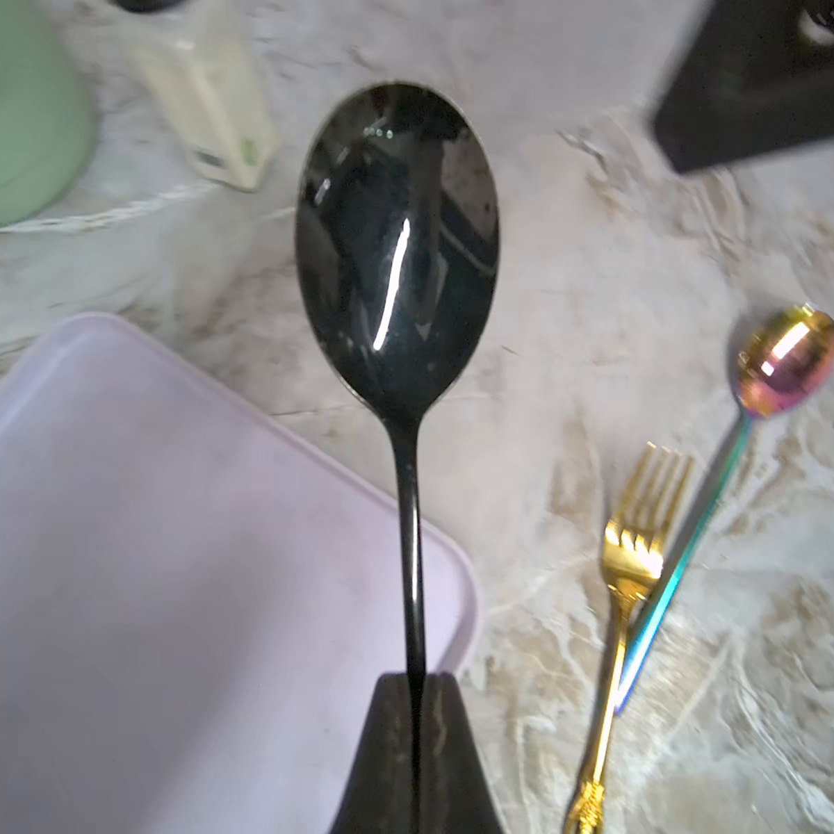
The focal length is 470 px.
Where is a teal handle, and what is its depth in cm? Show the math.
Position in the image: (645, 630)
Edges: (616, 692), (746, 412)
Apparent span = sqrt((746 - 616)**2 + (692 - 412)**2) = 309 px
Real span ~ 14.6 cm
Distance = focal length * real span / apparent span = 470 * 14.6 / 309 = 22.2 cm
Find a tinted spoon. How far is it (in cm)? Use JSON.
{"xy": [788, 357], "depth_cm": 23.0}
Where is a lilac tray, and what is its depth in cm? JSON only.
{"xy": [102, 641], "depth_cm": 21.3}
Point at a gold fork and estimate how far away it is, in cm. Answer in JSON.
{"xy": [645, 513], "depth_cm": 22.7}
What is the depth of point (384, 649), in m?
0.211
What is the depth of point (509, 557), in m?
0.223
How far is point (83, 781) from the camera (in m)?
0.199
